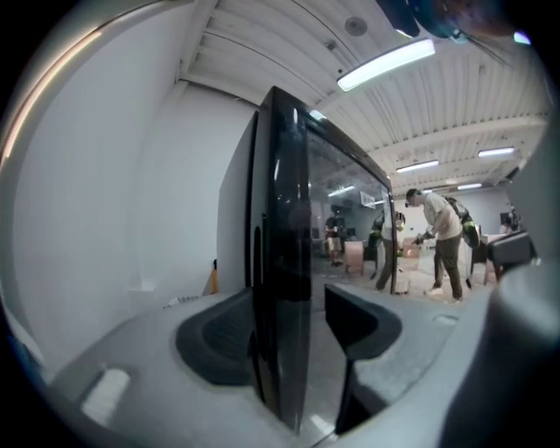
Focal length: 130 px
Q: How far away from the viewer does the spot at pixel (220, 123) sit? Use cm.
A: ~126.1 cm
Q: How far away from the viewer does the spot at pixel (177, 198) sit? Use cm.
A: ~102.7 cm
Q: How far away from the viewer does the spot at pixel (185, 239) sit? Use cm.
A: ~106.0 cm
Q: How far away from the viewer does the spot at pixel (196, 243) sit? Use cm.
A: ~112.1 cm
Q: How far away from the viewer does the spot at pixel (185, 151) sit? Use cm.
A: ~106.3 cm
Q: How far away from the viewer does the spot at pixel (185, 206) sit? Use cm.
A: ~107.2 cm
